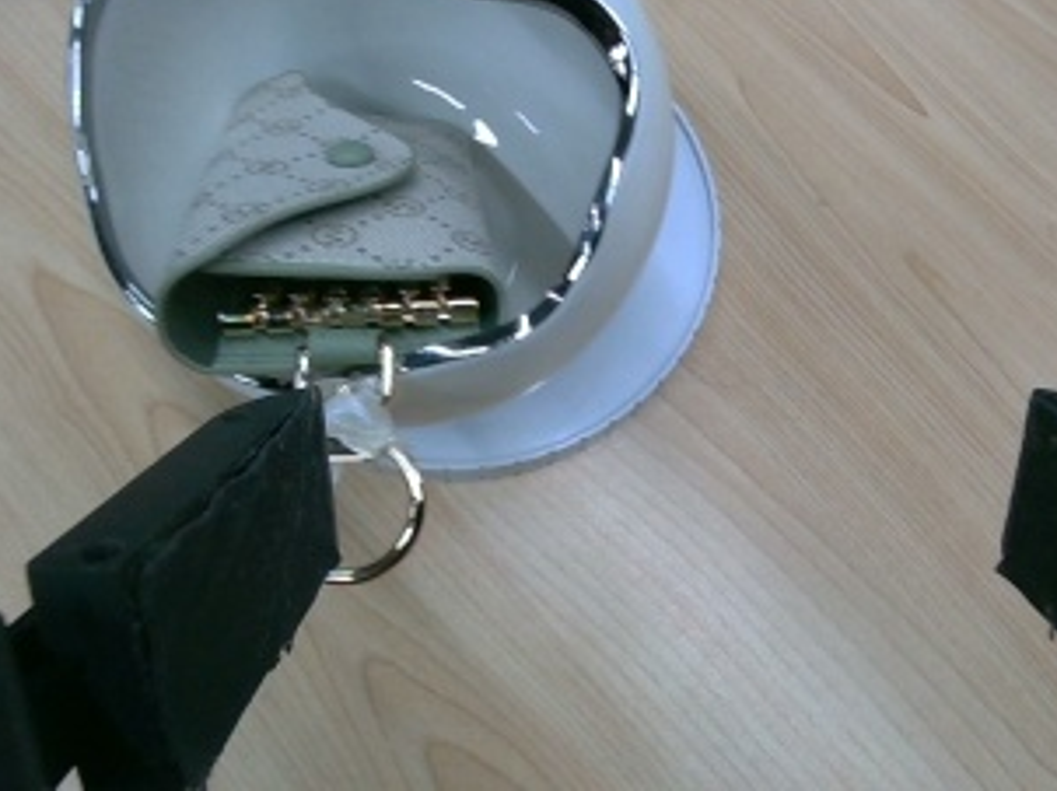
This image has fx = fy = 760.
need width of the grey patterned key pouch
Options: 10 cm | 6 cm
6 cm
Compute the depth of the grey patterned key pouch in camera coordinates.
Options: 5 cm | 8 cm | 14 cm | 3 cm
14 cm
